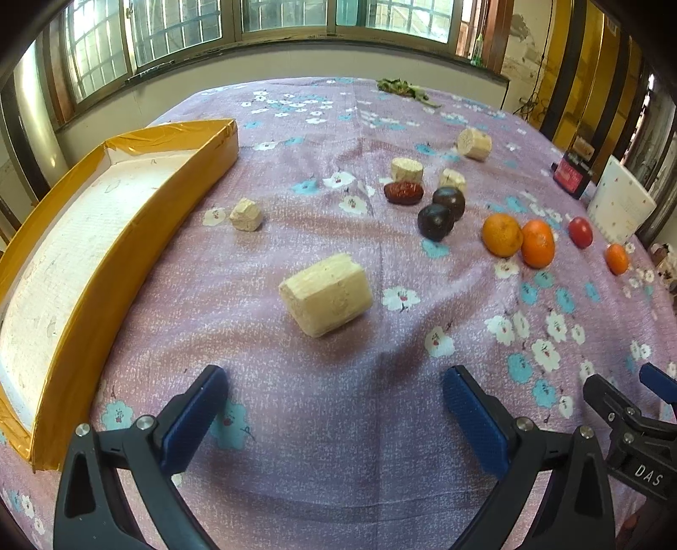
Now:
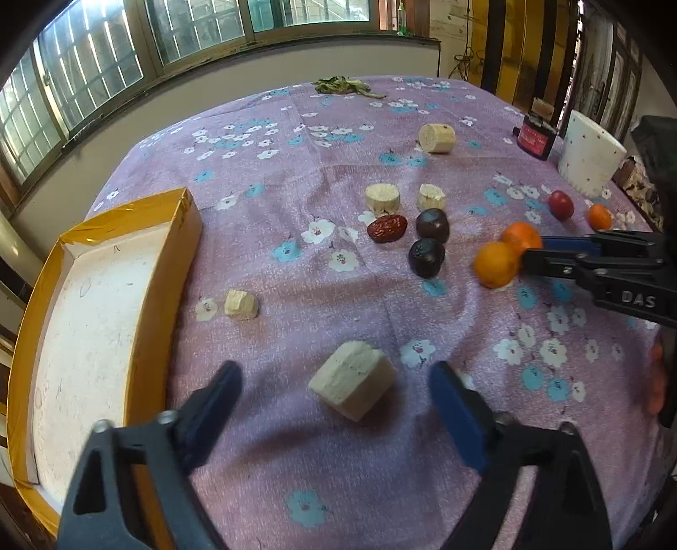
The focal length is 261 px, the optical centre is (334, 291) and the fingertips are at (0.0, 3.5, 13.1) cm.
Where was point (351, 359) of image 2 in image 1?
[329, 263]
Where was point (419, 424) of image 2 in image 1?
[382, 363]
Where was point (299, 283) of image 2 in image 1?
[306, 210]
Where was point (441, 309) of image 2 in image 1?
[435, 270]
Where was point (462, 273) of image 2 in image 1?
[465, 250]
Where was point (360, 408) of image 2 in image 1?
[323, 318]
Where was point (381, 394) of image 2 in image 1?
[350, 317]
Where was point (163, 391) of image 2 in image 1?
[145, 273]
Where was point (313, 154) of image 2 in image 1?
[356, 128]
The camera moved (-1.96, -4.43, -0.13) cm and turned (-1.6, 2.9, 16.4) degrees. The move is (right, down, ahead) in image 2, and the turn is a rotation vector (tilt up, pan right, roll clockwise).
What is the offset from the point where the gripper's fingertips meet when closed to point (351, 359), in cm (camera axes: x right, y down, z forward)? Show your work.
In image 1: (329, 263)
Lens distortion: small
With the camera's turn undone = (329, 263) rotated by (1.6, -2.9, -16.4) degrees = (307, 260)
Parallax in y = 260 - 359 = -99 px
Pixels from centre = 260 - 291 = -31 px
Depth = (focal length * move down - pixels from centre * move ahead) / parallax = (261 * (-4.43) - (-31) * (-0.13)) / (-99) = (-1156.23 - 4.03) / (-99) = -1160.26 / (-99) = 11.7 cm
Right of the camera ~ 0.8 cm
Down from the camera ~ 3.2 cm
Offset = (right, down, depth) - fingertips = (0.8, 3.2, 11.7) - (0.0, 3.5, 13.1) = (0.8, -0.3, -1.4) cm
Would the fingertips close on that exact spot? yes
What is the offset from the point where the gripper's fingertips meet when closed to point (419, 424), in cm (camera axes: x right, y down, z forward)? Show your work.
In image 1: (382, 363)
Lens distortion: too large to triangulate
Depth ~ 11.8 cm
Right of the camera ~ 4.5 cm
Down from the camera ~ 6.9 cm
Offset = (right, down, depth) - fingertips = (4.5, 6.9, 11.8) - (0.0, 3.5, 13.1) = (4.5, 3.4, -1.3) cm
Would the fingertips close on that exact spot? no
